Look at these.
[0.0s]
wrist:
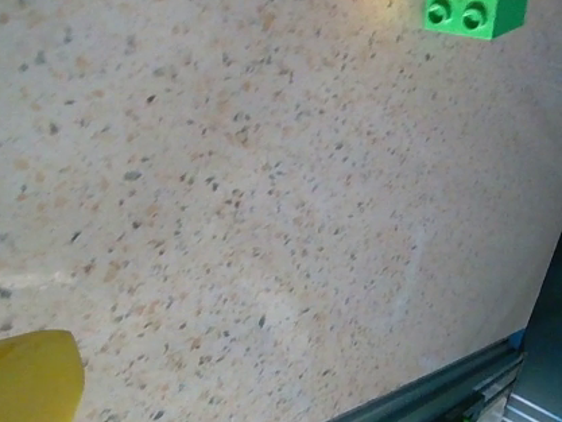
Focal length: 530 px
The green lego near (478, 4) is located 6.5 in from the end effector's fingertips.
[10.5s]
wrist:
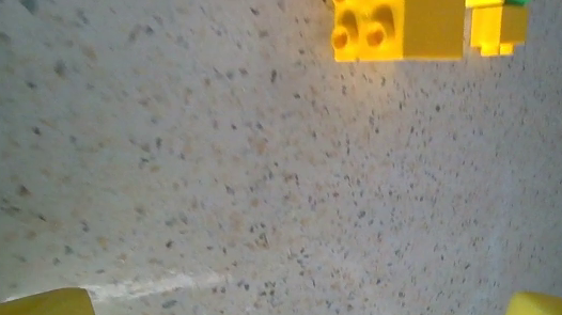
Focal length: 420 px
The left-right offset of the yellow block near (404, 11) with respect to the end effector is 1.3 in right.
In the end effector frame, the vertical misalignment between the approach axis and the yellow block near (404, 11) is 2.2 in up.
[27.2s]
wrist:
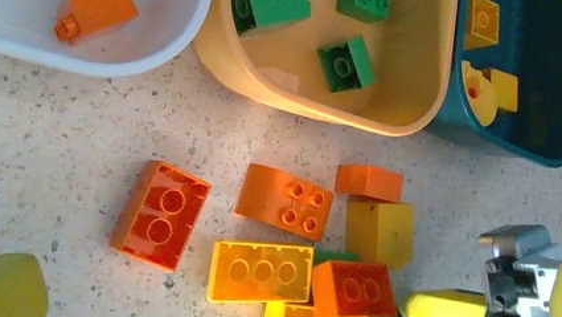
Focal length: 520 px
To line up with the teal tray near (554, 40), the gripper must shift right.
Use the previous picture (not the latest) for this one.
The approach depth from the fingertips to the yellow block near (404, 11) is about 2.9 in.
